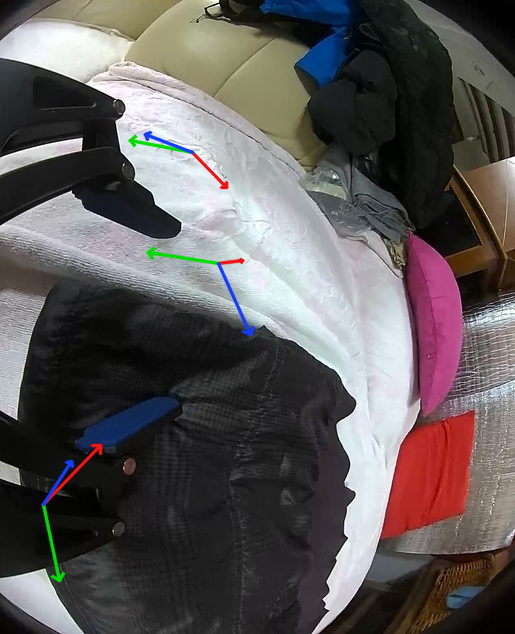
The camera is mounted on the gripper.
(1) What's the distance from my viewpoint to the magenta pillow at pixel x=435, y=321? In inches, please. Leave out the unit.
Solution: 15
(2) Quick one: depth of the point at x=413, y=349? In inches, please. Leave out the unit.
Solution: 17
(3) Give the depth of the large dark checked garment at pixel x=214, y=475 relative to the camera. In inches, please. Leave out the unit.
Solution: 4
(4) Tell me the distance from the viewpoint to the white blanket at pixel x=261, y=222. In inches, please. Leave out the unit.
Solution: 11
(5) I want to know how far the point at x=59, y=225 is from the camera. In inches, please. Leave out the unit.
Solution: 5
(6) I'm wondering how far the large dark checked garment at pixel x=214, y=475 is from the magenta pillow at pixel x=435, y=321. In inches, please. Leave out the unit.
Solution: 20
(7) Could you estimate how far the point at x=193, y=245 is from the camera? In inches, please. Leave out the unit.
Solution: 8
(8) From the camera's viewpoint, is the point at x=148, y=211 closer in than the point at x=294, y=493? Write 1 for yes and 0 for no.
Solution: 1
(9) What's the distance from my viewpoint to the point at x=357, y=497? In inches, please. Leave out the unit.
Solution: 12
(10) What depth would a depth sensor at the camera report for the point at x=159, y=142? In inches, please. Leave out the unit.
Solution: 8
